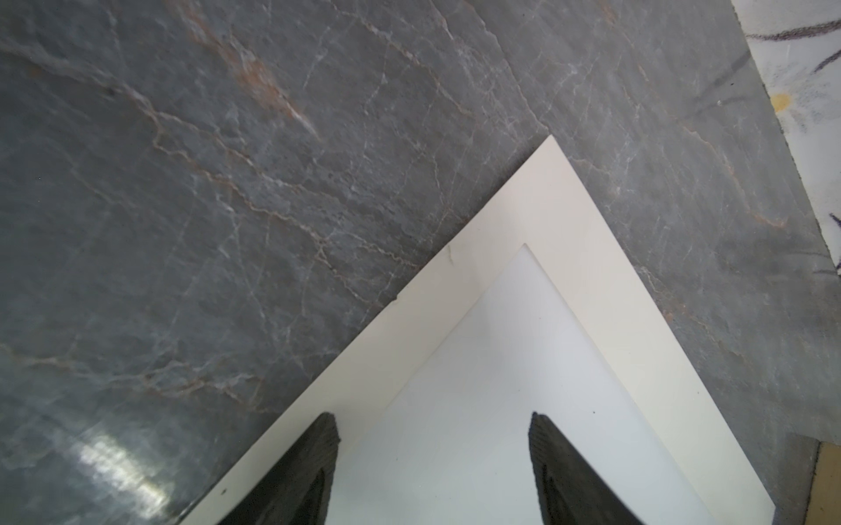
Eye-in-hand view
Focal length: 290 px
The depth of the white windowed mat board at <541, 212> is 146 mm.
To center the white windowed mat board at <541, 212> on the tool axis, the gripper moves 57 mm right and 42 mm up.
